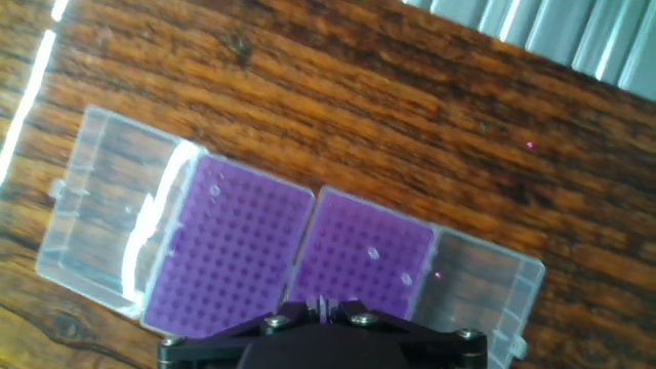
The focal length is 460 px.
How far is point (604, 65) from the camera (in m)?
0.35
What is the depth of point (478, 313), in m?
0.36
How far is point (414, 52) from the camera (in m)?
0.35
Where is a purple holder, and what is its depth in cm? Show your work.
Location: (219, 285)
Edges: (172, 237), (287, 278)
Span in pixels = √((287 - 172)² + (278 - 237)²) = 122 px
True span ≈ 8.1 cm
Distance = focal length × true span / span in pixels = 460 × 8.1 / 122 = 30.5 cm
